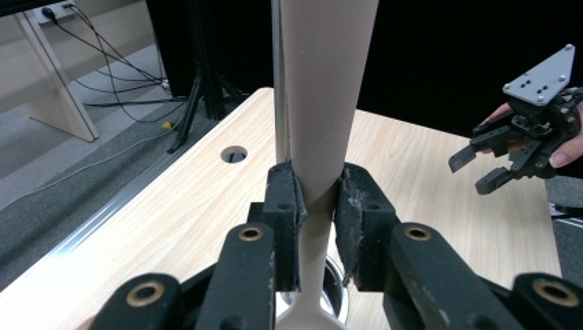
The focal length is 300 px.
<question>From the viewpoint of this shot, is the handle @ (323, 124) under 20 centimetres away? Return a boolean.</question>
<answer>True</answer>
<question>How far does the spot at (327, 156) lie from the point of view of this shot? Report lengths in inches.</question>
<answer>3.5 inches</answer>
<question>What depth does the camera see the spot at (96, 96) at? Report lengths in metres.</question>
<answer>1.935 metres</answer>
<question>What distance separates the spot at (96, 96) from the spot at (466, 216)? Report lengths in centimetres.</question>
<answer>219.8 centimetres</answer>
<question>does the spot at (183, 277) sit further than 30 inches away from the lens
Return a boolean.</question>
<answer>False</answer>
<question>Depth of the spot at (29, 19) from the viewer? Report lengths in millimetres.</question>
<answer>1209 millimetres</answer>
